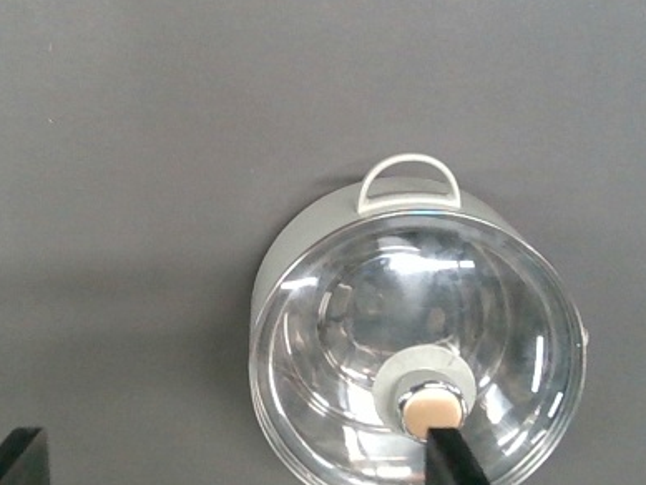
(1) What distance separates the grey pot at column 415, row 362 from the camera (inches)?
Solution: 16.8
(2) What's the 3D distance the grey pot at column 415, row 362 to the surface at column 587, row 150 (inches)?
Solution: 10.7
(3) how far away is the surface at column 346, row 12 from the surface at column 166, row 362
(in inches)
Solution: 13.9
(4) How far does the camera sit from the surface at column 361, row 148 (inches)?
Solution: 22.0
(5) camera distance: the surface at column 580, row 424 less than the surface at column 102, row 163?
Solution: No
(6) How far off is the surface at column 587, row 150 from whoever took this picture (inches)?
Solution: 22.5
(7) Straight-line distance, the surface at column 102, row 163 to the surface at column 580, row 424 (inches)?
Solution: 20.1
